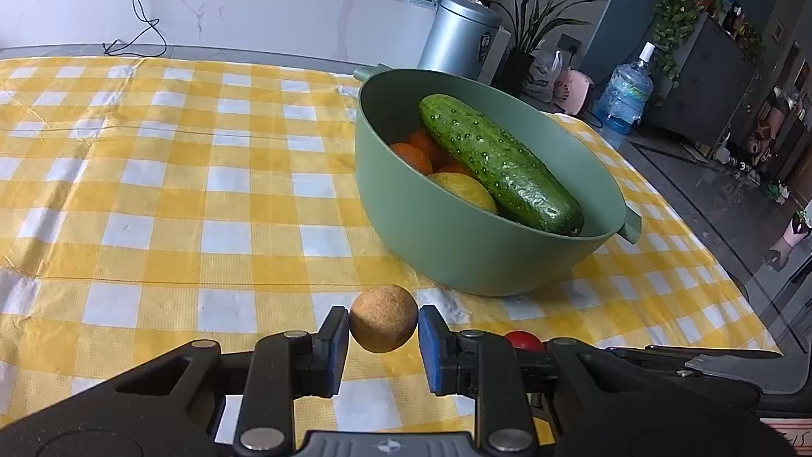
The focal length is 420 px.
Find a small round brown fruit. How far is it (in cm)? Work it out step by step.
Location: (384, 314)
Opposite edges: (383, 285), (383, 353)
Size in pixels = 353 − 285 = 68 px
Actual size ≈ 2.5 cm
Depth = focal length × actual size / size in pixels = 420 × 2.5 / 68 = 15.4 cm
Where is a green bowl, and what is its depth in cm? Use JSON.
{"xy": [469, 250], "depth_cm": 21.6}
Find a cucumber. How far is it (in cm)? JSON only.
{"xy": [506, 168], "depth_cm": 24.4}
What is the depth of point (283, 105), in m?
0.389
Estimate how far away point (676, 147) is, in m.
2.685
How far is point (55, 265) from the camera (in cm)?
18.2
